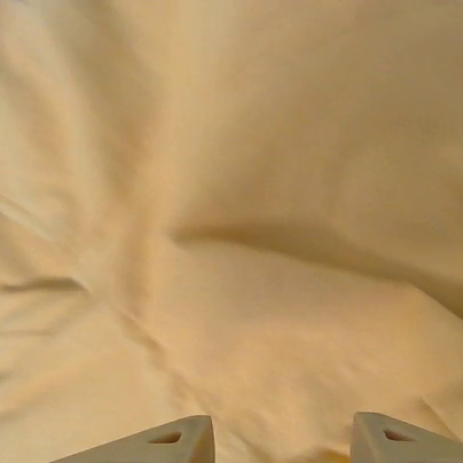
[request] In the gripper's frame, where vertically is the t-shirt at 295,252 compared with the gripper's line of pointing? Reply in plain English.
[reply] It's 0.4 cm up.
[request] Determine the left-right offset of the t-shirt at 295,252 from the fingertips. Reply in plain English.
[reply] Around 0.4 cm right.
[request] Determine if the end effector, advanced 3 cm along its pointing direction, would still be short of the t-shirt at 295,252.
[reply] yes
